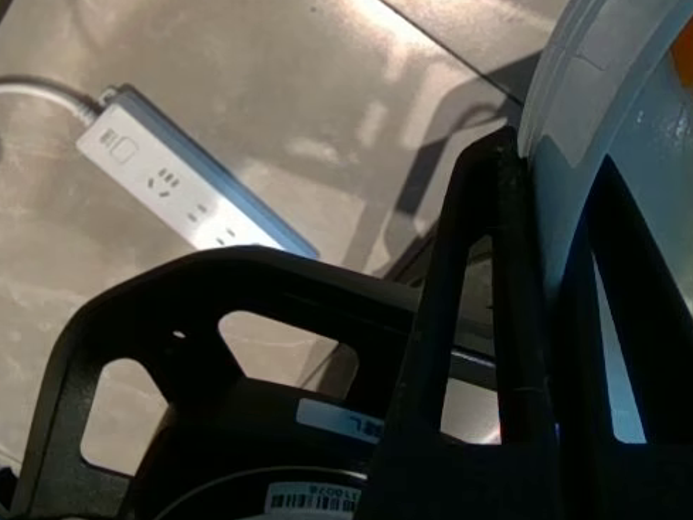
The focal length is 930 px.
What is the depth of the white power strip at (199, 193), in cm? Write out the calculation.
True span ~ 6.3 cm
Opposite edges: (171, 226), (223, 166)
Span in pixels = sqrt((223 - 171)**2 + (226 - 166)**2) = 79 px
Depth = focal length * true span / span in pixels = 930 * 6.3 / 79 = 74.2 cm
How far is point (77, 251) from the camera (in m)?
0.79
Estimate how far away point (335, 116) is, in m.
0.72
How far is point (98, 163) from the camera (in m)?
0.71
